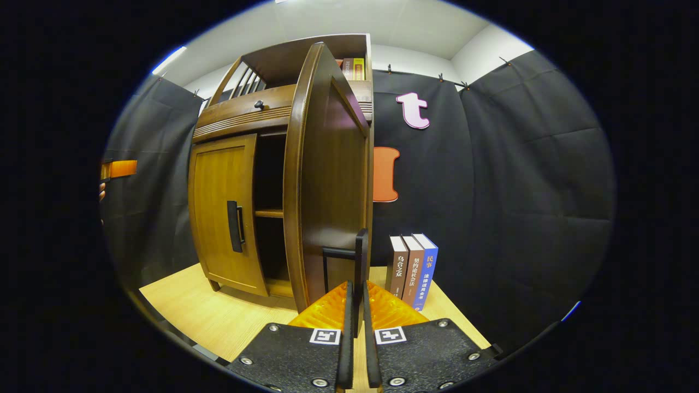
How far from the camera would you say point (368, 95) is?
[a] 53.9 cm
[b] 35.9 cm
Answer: [b]
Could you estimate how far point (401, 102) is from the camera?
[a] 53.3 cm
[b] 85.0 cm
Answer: [b]
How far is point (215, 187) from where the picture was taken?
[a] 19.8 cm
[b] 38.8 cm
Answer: [b]
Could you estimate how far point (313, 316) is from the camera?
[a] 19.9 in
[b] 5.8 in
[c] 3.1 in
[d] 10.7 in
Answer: [c]
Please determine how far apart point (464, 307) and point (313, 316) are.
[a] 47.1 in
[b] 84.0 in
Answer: [a]
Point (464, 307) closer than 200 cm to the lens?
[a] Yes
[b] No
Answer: [a]
